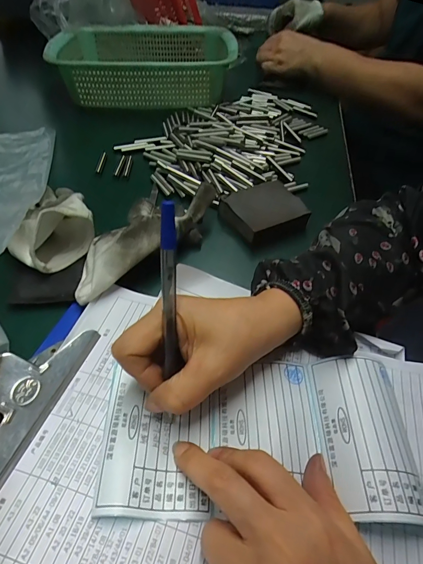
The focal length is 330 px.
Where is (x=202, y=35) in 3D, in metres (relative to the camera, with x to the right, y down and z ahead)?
(-0.017, -0.454, 0.615)

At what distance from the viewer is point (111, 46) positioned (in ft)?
2.088

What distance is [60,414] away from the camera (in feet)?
0.724

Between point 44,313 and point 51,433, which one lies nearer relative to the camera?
point 51,433

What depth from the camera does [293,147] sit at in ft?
1.595

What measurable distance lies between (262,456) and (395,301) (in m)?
0.168

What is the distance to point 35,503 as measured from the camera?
0.185 meters

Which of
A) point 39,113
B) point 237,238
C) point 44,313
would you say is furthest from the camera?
point 39,113

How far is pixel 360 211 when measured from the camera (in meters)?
0.291

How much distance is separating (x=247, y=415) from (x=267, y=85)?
2.220 ft

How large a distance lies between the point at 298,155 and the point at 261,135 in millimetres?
61

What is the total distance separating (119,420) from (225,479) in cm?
8.1

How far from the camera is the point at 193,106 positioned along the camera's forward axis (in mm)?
548

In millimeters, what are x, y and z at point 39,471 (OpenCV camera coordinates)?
(-101, 111, 196)

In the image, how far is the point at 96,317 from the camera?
0.271 meters

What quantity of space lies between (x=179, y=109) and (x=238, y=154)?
0.195 metres

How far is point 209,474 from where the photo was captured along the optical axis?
172mm

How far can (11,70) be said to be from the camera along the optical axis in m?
0.936

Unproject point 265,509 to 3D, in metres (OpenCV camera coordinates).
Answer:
(0.025, 0.107, 0.157)

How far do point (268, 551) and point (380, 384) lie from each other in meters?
0.139

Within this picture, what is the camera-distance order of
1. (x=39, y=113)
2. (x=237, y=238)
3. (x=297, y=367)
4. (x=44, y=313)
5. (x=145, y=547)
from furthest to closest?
(x=39, y=113) > (x=237, y=238) > (x=44, y=313) > (x=297, y=367) > (x=145, y=547)

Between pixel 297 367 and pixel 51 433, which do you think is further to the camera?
pixel 297 367

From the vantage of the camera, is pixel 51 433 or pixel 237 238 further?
pixel 237 238
